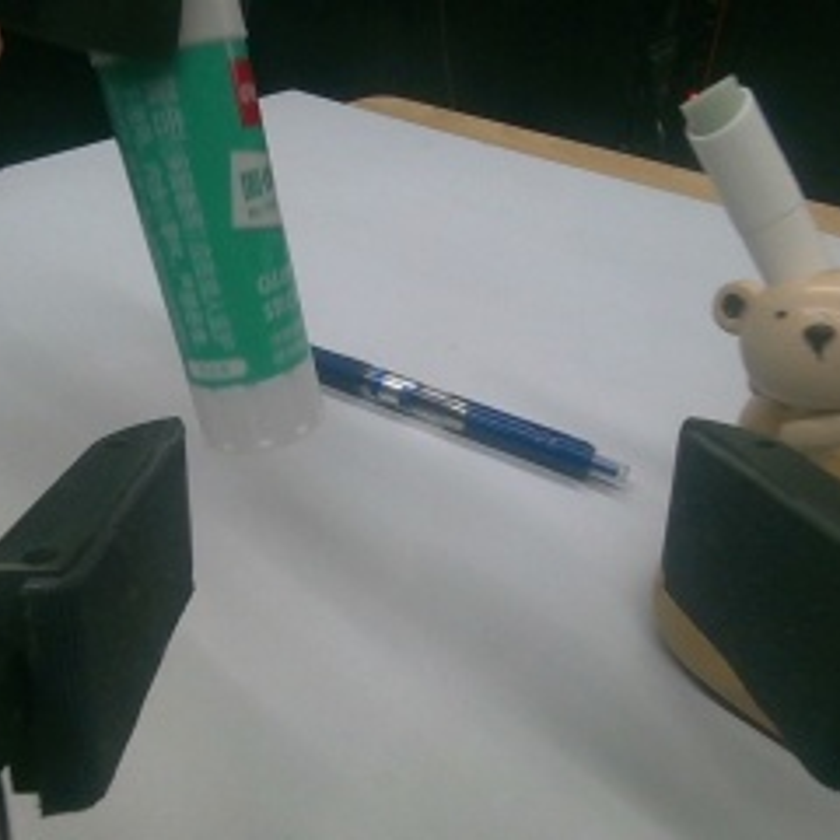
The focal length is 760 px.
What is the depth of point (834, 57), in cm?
153.6
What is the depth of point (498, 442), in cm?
25.1
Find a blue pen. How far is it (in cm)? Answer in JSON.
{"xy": [467, 421], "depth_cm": 25.5}
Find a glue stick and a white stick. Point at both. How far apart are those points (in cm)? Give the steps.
Glue stick: at (211, 229), depth ≈ 12.5 cm
White stick: at (747, 159), depth ≈ 14.4 cm
Gap in the image plane ≈ 10.0 cm
Depth gap = 14.4 − 12.5 = 1.9 cm
Straight-line distance = √(gap in the image plane² + depth gap²) = √(10.0² + 1.9²) = 10.2 cm
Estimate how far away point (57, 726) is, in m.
0.067
